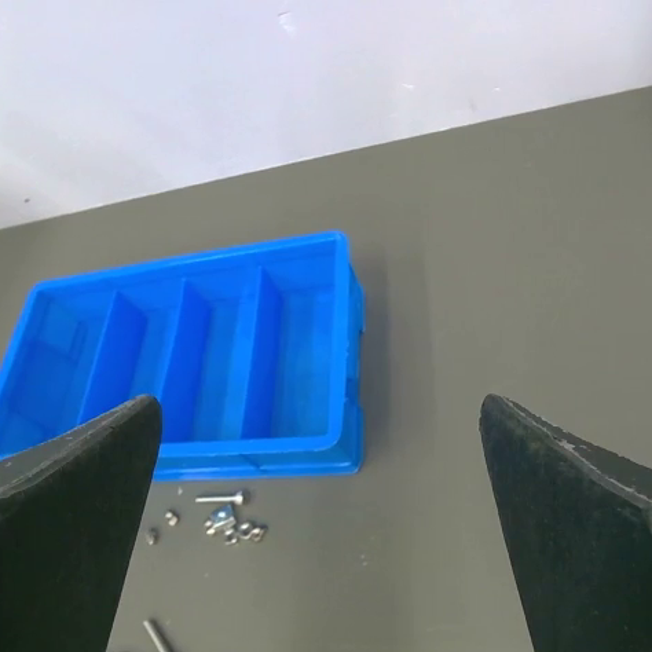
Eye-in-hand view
To bring the screw at (237, 498) over to the blue tray at (264, 367), does the robot need to move it down or up in the image? Up
is the screw at (237, 498) right of my fingertips? No
In this view, are the fingertips located to the right of the blue tray at (264, 367)? Yes
If the gripper travels 44 centimeters the way it's pointing, do its fingertips stop short of the point level with the blue tray at (264, 367)? No
